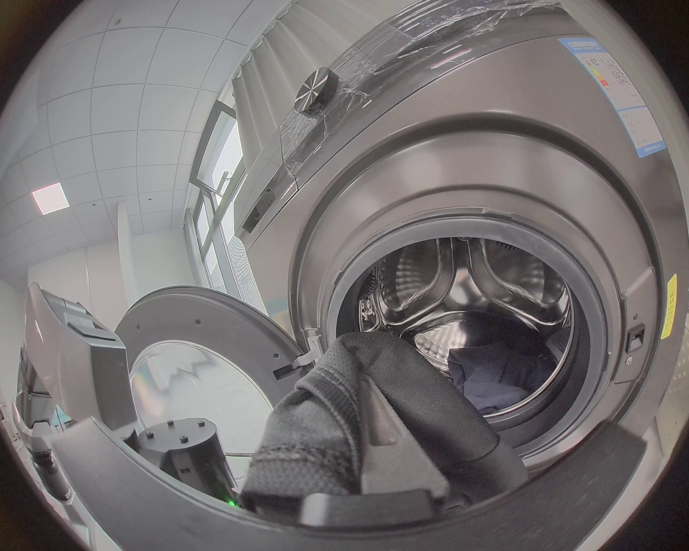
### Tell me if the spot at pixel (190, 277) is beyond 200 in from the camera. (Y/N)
N

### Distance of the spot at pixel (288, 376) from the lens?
That's 9.7 in.

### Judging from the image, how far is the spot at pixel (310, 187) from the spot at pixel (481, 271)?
Estimated: 14.5 in.

